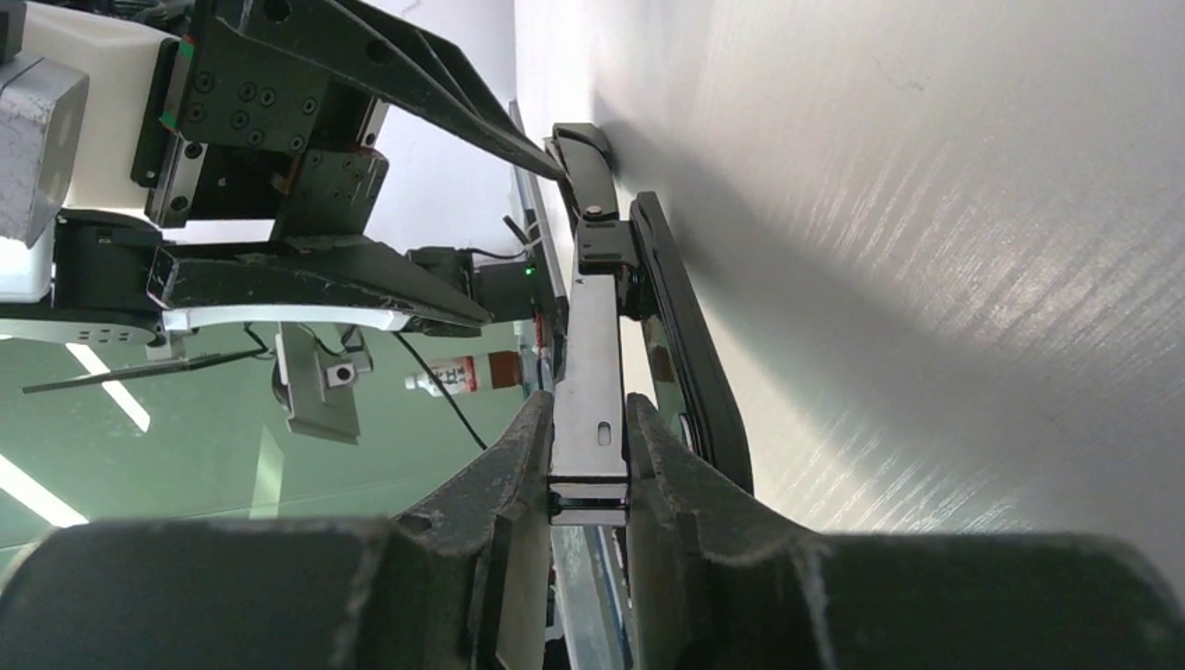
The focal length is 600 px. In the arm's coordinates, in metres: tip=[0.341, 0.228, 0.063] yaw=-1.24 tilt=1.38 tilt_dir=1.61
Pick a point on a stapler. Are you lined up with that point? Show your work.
Stapler: at (589, 335)
Spot straight below the gripper: (685, 391)
Offset right in the picture ≈ -0.020 m
Offset up in the picture ≈ 0.007 m
Picture right, in the arm's axes = (cos(yaw), sin(yaw)) = (cos(-1.24), sin(-1.24)) = (0.325, -0.946)
Picture up, in the arm's axes = (-sin(yaw), cos(yaw)) = (0.946, 0.325)
Move = offset right * picture right + offset up * picture up = -0.020 * (0.325, -0.946) + 0.007 * (0.946, 0.325) = (0.000, 0.021) m
Target = tip + move = (0.341, 0.228) + (0.000, 0.021) = (0.341, 0.249) m
Length of the move = sqrt(0.000^2 + 0.021^2) = 0.021 m
Lined up (within 0.02 m)? 0.021 >= 0.02, so no
